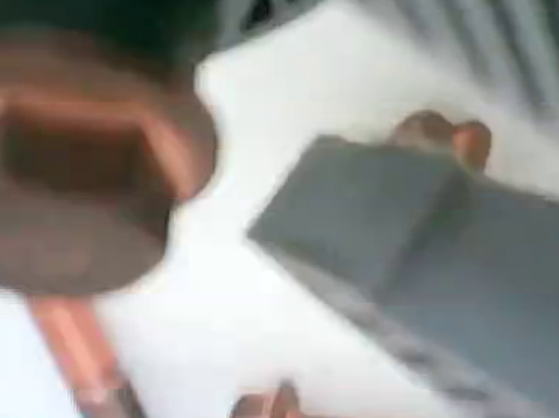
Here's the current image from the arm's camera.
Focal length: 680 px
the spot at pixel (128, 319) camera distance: 0.246 m
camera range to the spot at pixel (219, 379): 0.234 m
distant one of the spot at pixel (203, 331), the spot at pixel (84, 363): the spot at pixel (203, 331)
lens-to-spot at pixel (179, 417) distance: 0.223 m
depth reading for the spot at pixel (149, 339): 0.242 m
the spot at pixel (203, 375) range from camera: 0.235 m
